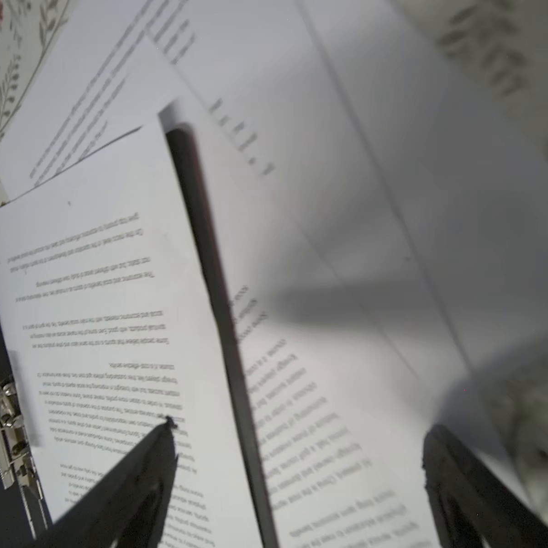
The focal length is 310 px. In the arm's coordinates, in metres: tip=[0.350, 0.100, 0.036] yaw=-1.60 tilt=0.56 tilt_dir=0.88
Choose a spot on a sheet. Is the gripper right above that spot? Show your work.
Sheet: at (108, 322)
Spot straight below the gripper: (327, 399)
Error right in the image ≈ -0.127 m
Error up in the image ≈ 0.011 m
Image right, in the arm's axes = (cos(yaw), sin(yaw)) = (cos(-1.60), sin(-1.60)) = (-0.029, -1.000)
Image up, in the arm's axes = (-sin(yaw), cos(yaw)) = (1.000, -0.029)
Move = error right · image right + error up · image up = -0.127 · (-0.029, -1.000) + 0.011 · (1.000, -0.029) = (0.015, 0.127) m
Target = tip + move = (0.350, 0.100) + (0.015, 0.127) = (0.365, 0.227) m
Distance to move = √(0.015² + 0.127²) = 0.128 m
Lined up (within 0.02 m)? 0.128 ≥ 0.02, so no
